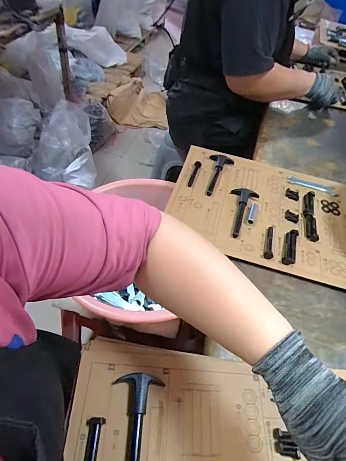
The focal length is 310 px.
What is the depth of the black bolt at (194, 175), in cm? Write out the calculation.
Edges: (199, 161), (187, 186)
True size: about 6.0 cm
Apparent size = sqrt((199 - 187)^2 + (186 - 161)^2) = 28 px
Distance = focal length * true size / apparent size = 310 * 6.0 / 28 = 66.4 cm
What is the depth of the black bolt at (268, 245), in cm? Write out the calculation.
Edges: (269, 226), (269, 259)
True size: about 6.0 cm
Apparent size = 259 - 226 = 33 px
Distance = focal length * true size / apparent size = 310 * 6.0 / 33 = 56.4 cm
